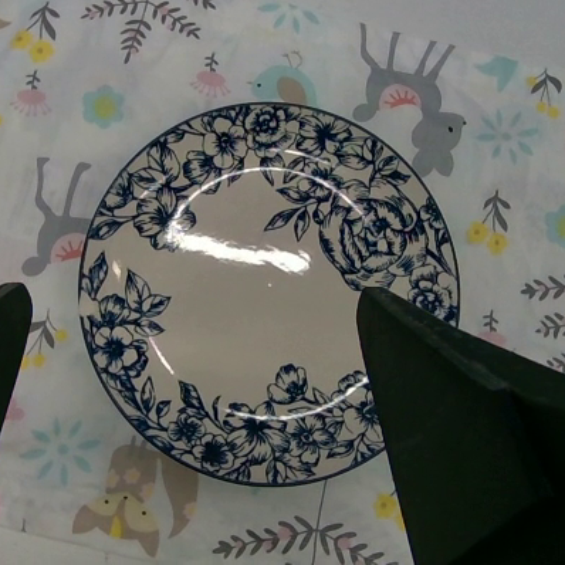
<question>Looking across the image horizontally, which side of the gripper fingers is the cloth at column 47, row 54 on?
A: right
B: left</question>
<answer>B</answer>
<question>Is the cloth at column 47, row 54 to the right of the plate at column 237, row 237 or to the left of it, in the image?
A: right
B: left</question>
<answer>B</answer>
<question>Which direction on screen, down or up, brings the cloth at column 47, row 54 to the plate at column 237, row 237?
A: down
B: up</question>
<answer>A</answer>
